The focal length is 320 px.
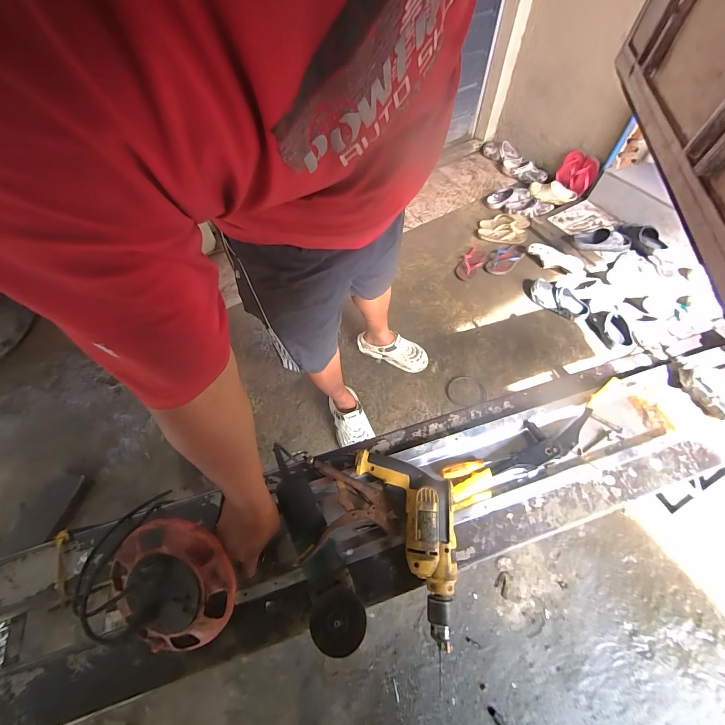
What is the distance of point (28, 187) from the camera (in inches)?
5.54

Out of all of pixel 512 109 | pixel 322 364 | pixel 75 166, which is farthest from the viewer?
pixel 512 109

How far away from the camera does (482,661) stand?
0.88 m

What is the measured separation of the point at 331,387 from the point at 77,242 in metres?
0.87

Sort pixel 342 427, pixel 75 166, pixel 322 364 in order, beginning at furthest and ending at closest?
pixel 342 427, pixel 322 364, pixel 75 166

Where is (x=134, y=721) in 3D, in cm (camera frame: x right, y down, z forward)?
(-57.9, 91.3, 81.5)

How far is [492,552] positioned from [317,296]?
572 millimetres

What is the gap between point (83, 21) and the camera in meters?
0.12

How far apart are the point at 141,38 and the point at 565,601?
1.36 meters

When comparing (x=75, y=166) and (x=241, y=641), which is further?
(x=241, y=641)

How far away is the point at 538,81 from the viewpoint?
162.4cm

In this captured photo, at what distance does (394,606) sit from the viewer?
94.9 cm

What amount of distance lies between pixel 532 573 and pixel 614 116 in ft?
6.35

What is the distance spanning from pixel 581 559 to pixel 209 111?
1.35 m

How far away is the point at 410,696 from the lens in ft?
2.78

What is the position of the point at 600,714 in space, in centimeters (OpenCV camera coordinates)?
(62.0, 91.5, 83.4)

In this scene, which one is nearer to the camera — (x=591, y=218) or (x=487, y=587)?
(x=487, y=587)

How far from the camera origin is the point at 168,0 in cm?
13.5

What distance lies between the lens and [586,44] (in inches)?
57.21

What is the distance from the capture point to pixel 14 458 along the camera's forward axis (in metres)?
1.17

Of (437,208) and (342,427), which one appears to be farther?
(437,208)

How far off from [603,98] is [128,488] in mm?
2551

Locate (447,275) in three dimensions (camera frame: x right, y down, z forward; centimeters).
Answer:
(41.3, -42.1, 156.0)
